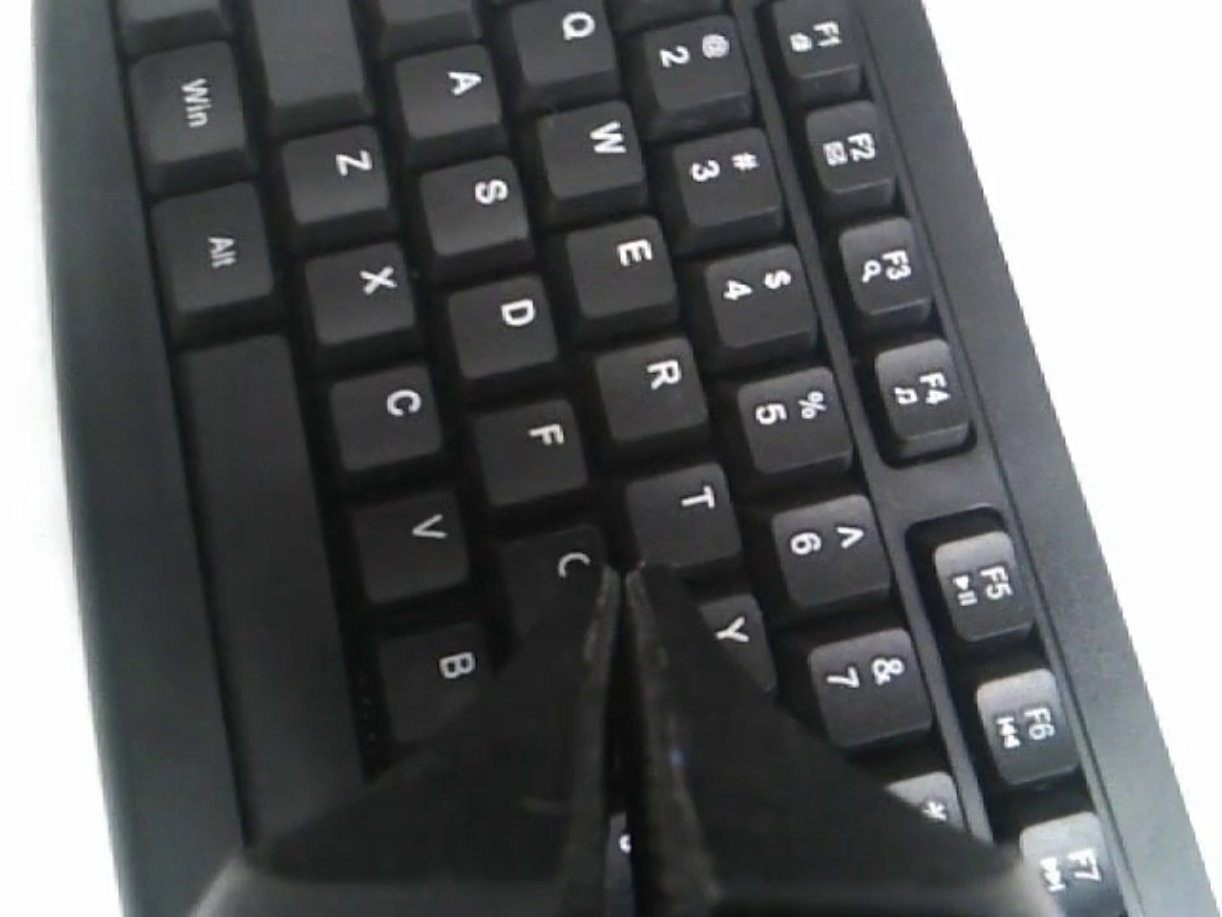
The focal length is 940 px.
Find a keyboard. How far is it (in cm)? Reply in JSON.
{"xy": [461, 304], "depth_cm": 13.6}
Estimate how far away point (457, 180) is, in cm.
14.0
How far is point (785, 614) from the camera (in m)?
0.130
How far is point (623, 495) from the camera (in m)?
0.131
